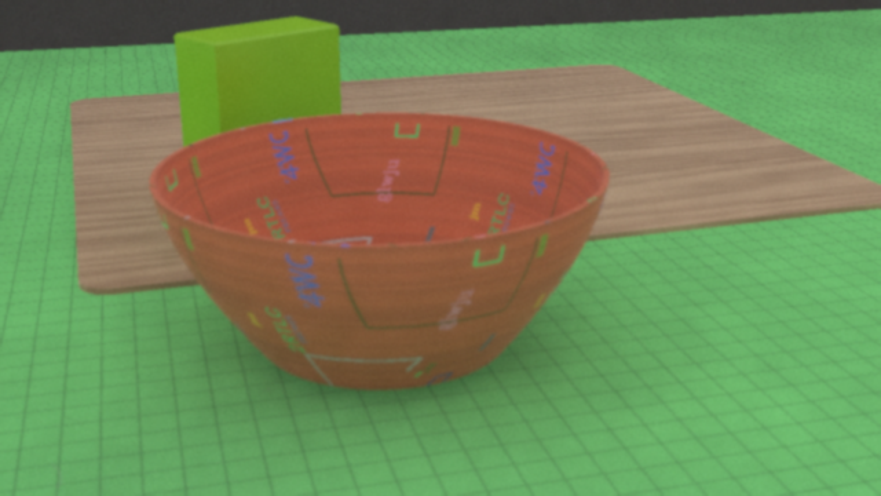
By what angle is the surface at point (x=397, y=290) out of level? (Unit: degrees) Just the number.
70
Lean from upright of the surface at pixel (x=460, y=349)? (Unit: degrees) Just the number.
34
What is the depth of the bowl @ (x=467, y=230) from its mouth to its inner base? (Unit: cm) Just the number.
4
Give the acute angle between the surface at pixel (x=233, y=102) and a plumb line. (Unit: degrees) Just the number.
0
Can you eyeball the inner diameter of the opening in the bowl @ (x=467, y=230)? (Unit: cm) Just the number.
11
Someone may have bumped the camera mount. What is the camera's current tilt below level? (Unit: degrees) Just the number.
21
